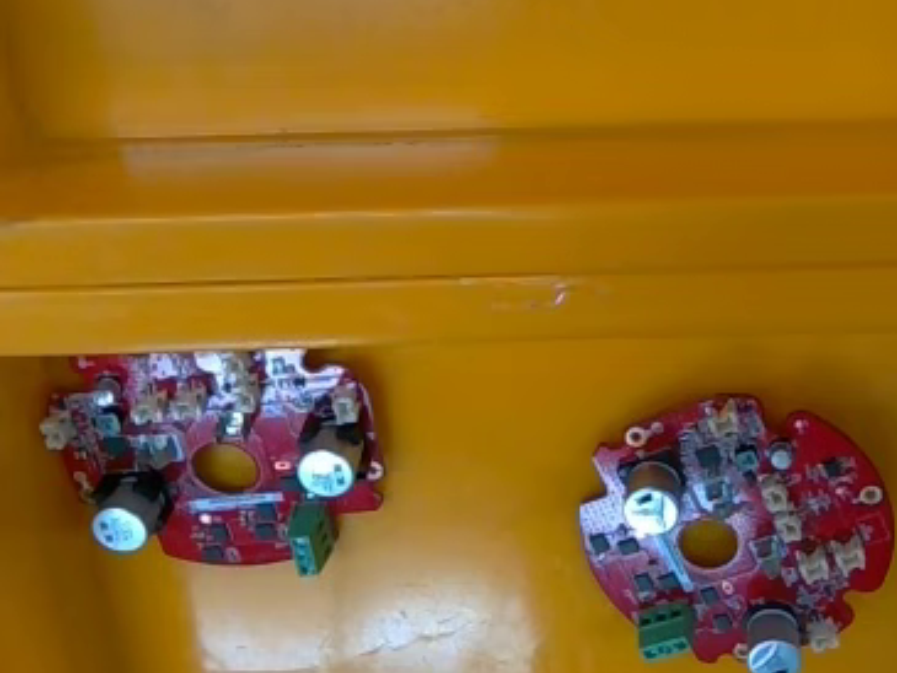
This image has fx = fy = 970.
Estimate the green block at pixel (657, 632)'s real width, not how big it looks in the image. The breadth of the green block at pixel (657, 632) is about 1.7 cm.
